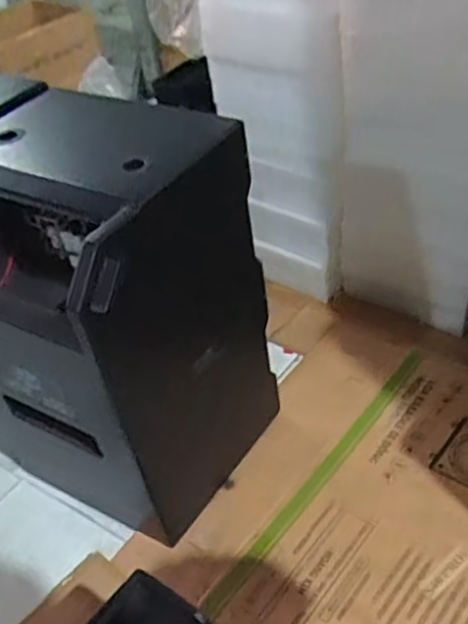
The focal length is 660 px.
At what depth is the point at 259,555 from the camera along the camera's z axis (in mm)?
1499

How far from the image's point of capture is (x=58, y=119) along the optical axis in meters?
1.382

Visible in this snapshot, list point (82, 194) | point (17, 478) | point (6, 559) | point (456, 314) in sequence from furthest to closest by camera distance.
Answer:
point (456, 314), point (17, 478), point (6, 559), point (82, 194)

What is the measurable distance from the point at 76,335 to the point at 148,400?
428 millimetres

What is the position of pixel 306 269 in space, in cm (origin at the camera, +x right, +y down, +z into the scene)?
(23.9, -13.2, 217.5)

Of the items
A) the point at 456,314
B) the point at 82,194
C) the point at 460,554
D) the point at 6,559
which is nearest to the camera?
the point at 82,194

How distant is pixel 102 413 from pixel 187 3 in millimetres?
1368

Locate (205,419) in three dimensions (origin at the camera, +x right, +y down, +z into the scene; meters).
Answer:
(-0.072, 0.270, 1.629)

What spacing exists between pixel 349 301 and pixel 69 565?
1185 millimetres

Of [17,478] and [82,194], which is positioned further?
[17,478]

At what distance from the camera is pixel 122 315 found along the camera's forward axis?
1.453 meters

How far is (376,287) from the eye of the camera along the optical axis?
2072 mm

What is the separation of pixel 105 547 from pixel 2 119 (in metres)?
0.985

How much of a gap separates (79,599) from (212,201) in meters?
0.918

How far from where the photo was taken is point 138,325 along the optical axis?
148.1 centimetres

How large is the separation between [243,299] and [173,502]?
20.60 inches

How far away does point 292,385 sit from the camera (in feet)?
6.252

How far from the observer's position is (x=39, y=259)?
59.00 inches

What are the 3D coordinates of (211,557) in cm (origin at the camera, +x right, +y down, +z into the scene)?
(-5.4, 59.0, 151.3)

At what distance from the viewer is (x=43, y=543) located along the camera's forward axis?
1624mm

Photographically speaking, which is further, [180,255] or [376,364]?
[376,364]

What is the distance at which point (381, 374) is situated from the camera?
1997 millimetres

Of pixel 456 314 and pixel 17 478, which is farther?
pixel 456 314
